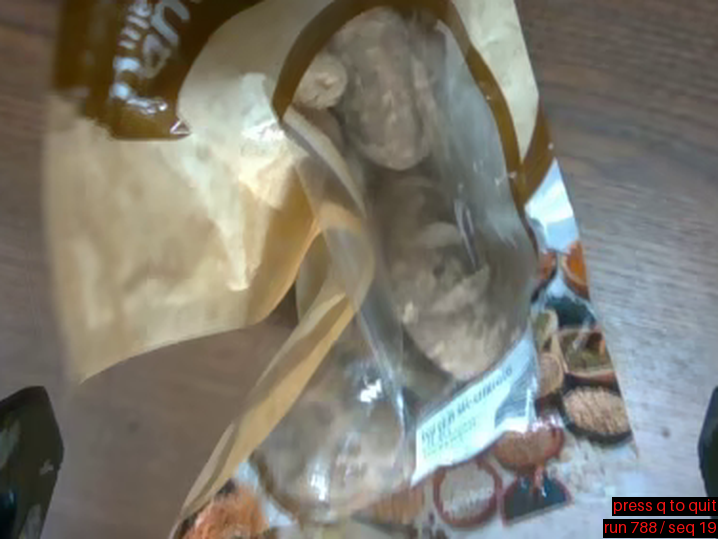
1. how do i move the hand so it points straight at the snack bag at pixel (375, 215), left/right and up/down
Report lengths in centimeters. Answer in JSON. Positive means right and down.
{"right_cm": -0.2, "down_cm": -1.1}
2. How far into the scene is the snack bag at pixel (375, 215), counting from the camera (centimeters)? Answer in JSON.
{"result_cm": 13.3}
